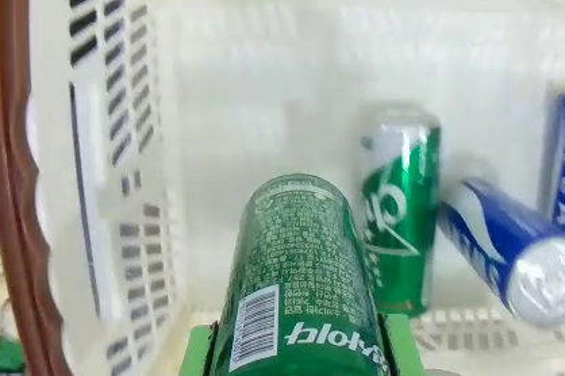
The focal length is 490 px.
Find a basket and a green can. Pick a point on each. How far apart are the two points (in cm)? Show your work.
Basket: pixel (188, 42), depth ≈ 32.0 cm
Green can: pixel (399, 160), depth ≈ 29.2 cm
Gap across the image ≈ 16.1 cm
Depth gap = 32.0 - 29.2 = 2.8 cm
Straight-line distance = √(gap across the image² + depth gap²) = √(16.1² + 2.8²) = 16.3 cm
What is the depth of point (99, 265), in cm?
20.9
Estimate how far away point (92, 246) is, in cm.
20.4
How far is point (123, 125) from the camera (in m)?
0.24
